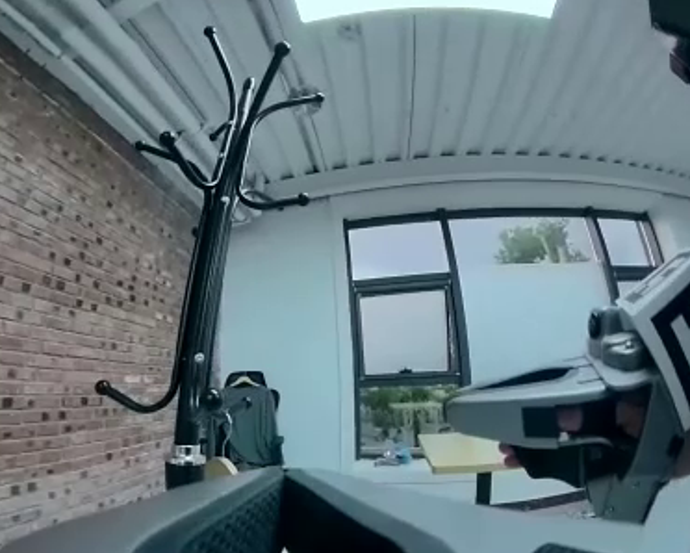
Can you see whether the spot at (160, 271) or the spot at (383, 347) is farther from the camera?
the spot at (383, 347)
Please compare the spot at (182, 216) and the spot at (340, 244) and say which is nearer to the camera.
the spot at (182, 216)
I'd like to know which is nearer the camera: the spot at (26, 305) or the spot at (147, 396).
the spot at (26, 305)
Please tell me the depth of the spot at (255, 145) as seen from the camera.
2.11 meters
